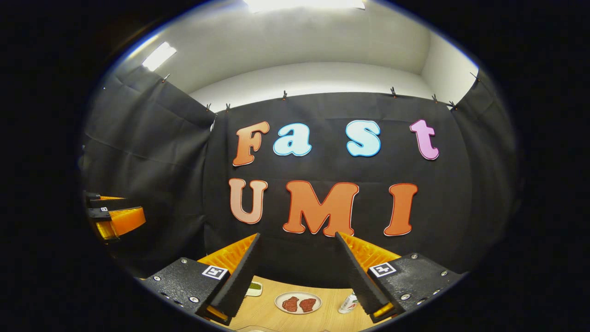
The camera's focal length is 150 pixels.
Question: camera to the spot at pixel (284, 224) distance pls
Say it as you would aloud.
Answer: Seventy-two centimetres.

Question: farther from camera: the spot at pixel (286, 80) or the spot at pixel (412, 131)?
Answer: The spot at pixel (286, 80).

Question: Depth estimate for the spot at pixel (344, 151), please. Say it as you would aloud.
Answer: Seventy-two centimetres.

